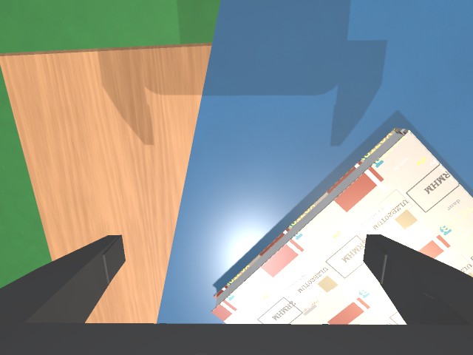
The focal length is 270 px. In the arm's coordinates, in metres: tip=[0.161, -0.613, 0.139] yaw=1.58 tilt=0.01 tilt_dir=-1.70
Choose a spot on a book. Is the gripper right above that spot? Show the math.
Book: pixel (333, 241)
Going straight down, the gripper lands at: (243, 199)
Gap right in the picture ≈ 0.057 m
Gap up in the picture ≈ -0.023 m
Picture right, in the arm's axes = (cos(yaw), sin(yaw)) = (cos(1.58), sin(1.58)) = (-0.009, 1.000)
Picture up, in the arm's axes = (-sin(yaw), cos(yaw)) = (-1.000, -0.009)
Move = gap right × picture right + gap up × picture up = 0.057 × (-0.009, 1.000) + (-0.023) × (-1.000, -0.009) = (0.022, 0.057) m
New position = tip + move = (0.161, -0.613) + (0.022, 0.057) = (0.183, -0.556) m
Distance to move = √(0.022² + 0.057²) = 0.061 m
Lined up (within 0.02 m)? 0.061 ≥ 0.02, so no
